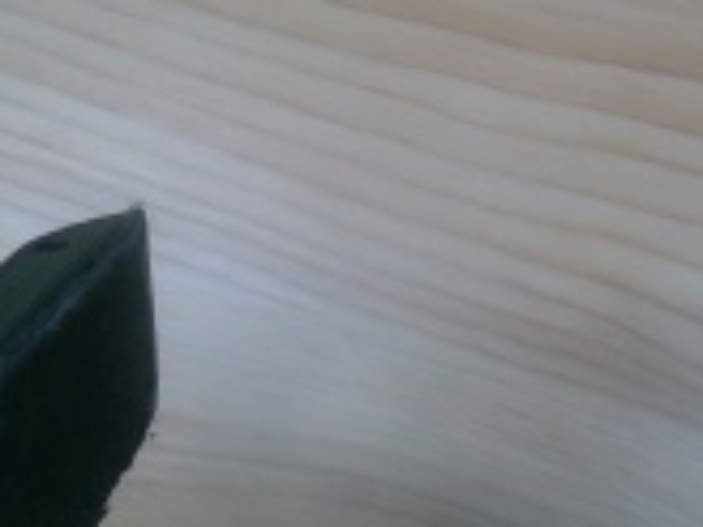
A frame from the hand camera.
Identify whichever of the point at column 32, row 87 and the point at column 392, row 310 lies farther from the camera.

The point at column 32, row 87

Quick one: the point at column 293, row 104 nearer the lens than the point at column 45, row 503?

No

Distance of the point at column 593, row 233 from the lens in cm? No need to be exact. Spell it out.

Sixteen centimetres

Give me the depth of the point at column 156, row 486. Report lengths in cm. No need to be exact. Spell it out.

Fourteen centimetres

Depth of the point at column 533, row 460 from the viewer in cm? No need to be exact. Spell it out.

Fourteen centimetres

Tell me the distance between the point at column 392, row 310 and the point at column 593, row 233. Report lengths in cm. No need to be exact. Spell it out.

Four centimetres

